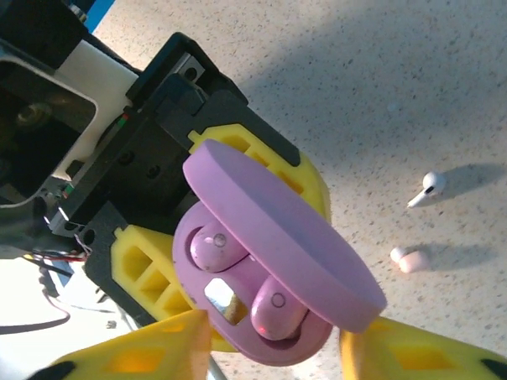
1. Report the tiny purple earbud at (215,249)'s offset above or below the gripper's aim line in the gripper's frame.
up: 1.7 centimeters
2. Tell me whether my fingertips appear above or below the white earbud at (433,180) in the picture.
below
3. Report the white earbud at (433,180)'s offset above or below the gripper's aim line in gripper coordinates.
down: 2.2 centimeters
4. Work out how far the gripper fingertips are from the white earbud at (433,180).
20.6 centimeters
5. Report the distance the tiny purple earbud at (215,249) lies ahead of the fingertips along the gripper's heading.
1.4 centimeters
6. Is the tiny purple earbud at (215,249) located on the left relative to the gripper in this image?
yes
